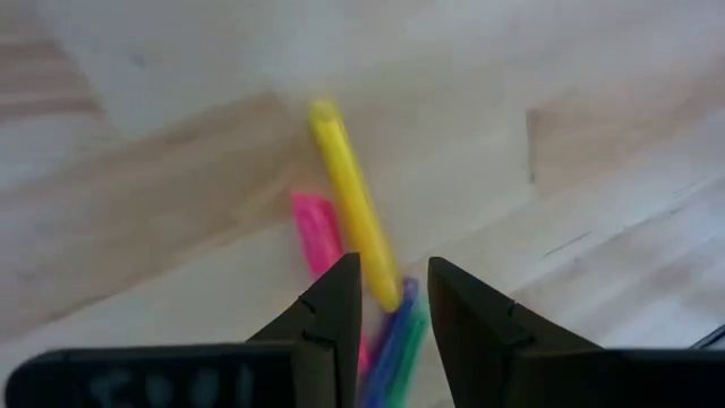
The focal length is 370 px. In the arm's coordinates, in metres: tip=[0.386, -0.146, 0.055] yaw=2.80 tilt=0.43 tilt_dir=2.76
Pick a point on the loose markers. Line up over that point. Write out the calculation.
Loose markers: at (354, 231)
Spot straight below the gripper: (353, 227)
Offset right in the image: about 0.001 m
Offset up in the image: about -0.002 m
Image right, in the arm's axes = (cos(yaw), sin(yaw)) = (cos(2.80), sin(2.80)) = (-0.942, 0.335)
Image up, in the arm's axes = (-sin(yaw), cos(yaw)) = (-0.335, -0.942)
Move = offset right * image right + offset up * image up = 0.001 * (-0.942, 0.335) + (-0.002) * (-0.335, -0.942) = (0.000, 0.002) m
Goal = tip + move = (0.386, -0.146) + (0.000, 0.002) = (0.386, -0.144) m
Length of the move = sqrt(0.000^2 + 0.002^2) = 0.002 m
Lined up already (within 0.02 m)? 0.002 < 0.02, so yes
